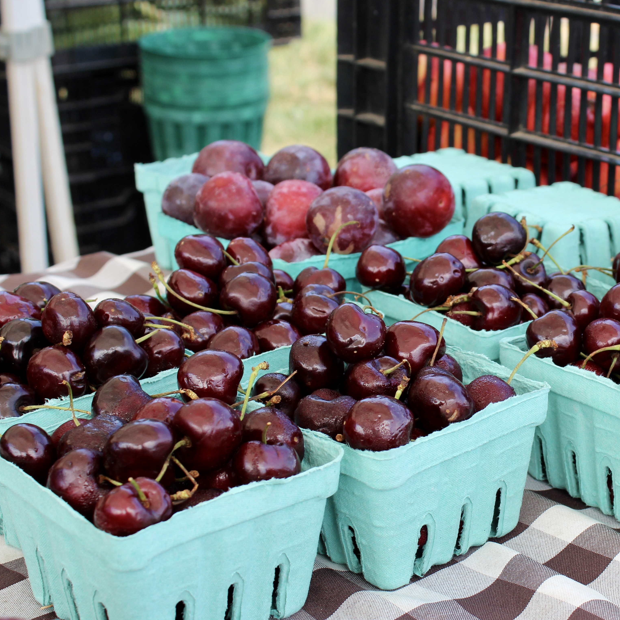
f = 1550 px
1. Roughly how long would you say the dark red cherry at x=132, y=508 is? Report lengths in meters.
0.026 metres
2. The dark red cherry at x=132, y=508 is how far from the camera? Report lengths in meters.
0.505 metres
